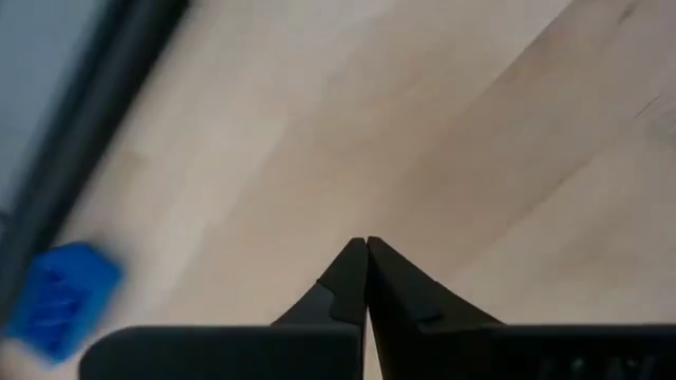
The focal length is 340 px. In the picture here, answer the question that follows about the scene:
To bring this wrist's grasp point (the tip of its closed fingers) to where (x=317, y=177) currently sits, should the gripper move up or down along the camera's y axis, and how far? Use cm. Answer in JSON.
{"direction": "up", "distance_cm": 2.6}

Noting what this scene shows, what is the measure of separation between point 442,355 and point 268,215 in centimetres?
11.7

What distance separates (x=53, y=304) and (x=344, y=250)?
182 millimetres

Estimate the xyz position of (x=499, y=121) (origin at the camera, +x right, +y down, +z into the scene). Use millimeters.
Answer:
(59, -27, 128)

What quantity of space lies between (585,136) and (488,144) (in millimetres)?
33

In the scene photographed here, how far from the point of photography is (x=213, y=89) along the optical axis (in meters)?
0.147

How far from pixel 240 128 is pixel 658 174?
0.531ft

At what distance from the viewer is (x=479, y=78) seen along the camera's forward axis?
0.410ft

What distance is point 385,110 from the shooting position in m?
0.135

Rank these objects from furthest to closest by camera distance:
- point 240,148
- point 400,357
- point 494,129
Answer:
point 240,148, point 494,129, point 400,357

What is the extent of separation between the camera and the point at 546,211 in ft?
0.436

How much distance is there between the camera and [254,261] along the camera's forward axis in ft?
0.545

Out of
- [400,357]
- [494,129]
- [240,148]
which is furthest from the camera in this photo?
[240,148]

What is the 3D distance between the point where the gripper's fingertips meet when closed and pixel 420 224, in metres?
0.042

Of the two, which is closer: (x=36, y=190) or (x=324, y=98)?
(x=324, y=98)

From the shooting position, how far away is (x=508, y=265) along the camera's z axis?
0.142 meters

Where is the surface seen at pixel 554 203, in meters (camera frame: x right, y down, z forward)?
(0.082, 0.004, 0.131)

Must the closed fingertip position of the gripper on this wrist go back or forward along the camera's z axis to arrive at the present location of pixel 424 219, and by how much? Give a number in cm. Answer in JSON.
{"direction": "forward", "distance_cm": 3.4}

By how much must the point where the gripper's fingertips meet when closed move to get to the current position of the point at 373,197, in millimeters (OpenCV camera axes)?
(4, -17, 36)

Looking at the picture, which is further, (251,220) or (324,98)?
(251,220)

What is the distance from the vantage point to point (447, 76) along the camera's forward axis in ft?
0.417

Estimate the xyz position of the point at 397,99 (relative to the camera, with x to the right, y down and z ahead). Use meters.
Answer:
(0.022, -0.036, 0.133)

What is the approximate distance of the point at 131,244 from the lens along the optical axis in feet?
0.587

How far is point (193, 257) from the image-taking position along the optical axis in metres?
0.173

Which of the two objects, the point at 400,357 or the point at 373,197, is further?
the point at 373,197

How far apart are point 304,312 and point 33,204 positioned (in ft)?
0.591
